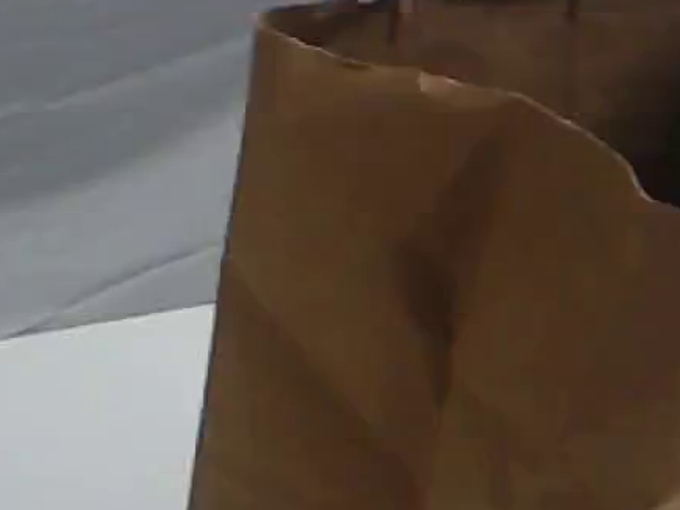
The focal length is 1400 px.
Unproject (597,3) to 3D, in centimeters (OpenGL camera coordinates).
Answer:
(7.9, 7.7, -44.3)

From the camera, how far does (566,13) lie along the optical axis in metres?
0.44

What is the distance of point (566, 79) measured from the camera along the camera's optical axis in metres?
0.45

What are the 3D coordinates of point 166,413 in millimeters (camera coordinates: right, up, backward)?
(-86, -79, -695)

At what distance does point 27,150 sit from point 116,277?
7.59 inches

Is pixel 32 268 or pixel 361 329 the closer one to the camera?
pixel 361 329

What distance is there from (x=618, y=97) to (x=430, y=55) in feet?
0.23

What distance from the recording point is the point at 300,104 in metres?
0.36

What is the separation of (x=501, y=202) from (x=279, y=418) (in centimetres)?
10.0

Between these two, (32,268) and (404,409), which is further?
(32,268)

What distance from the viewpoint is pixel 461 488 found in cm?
34.3

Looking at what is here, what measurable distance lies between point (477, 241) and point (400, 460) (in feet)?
0.23

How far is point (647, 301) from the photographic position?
296 millimetres

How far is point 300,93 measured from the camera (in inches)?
14.17

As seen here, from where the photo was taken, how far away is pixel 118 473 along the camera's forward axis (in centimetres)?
64.6

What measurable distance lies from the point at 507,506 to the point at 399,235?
75 millimetres

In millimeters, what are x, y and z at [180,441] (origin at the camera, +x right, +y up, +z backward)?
(-77, -90, -673)

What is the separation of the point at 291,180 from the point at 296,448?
79 millimetres

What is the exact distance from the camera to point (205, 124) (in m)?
1.45

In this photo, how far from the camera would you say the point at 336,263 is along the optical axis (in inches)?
14.59
